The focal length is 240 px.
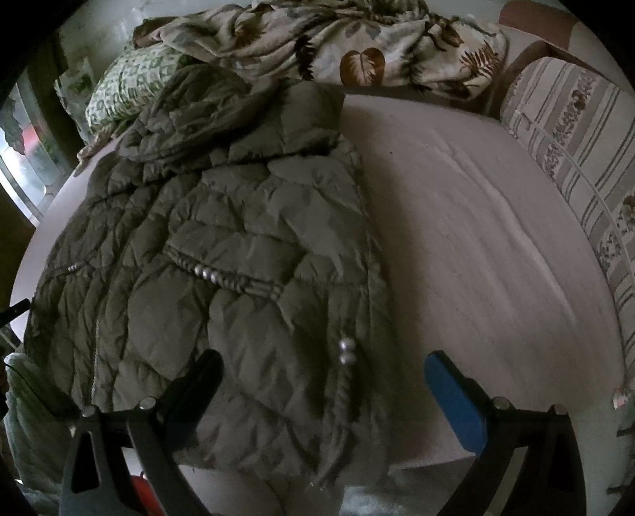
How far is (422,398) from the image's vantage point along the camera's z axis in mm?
169

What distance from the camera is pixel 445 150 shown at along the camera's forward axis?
0.33 m

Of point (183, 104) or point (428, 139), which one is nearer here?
point (183, 104)

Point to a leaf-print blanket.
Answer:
[341, 43]

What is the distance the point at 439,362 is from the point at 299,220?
15.8 centimetres

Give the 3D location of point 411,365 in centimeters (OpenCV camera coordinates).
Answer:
(7.3, 7.1, 18.2)

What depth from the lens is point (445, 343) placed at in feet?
0.61

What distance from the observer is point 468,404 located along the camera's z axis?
6.5cm

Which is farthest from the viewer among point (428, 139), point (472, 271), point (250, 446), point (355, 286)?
point (428, 139)

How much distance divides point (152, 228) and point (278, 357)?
198 mm

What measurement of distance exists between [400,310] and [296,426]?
0.419 ft

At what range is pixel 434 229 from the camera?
0.807ft

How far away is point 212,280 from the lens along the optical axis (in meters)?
0.18

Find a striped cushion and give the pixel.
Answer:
(575, 131)

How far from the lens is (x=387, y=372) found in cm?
15.2

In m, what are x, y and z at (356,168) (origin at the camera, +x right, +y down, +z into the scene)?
(0.037, -0.119, 0.245)

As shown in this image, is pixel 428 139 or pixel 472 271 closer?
pixel 472 271

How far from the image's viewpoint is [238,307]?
167mm

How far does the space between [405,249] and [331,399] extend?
161mm
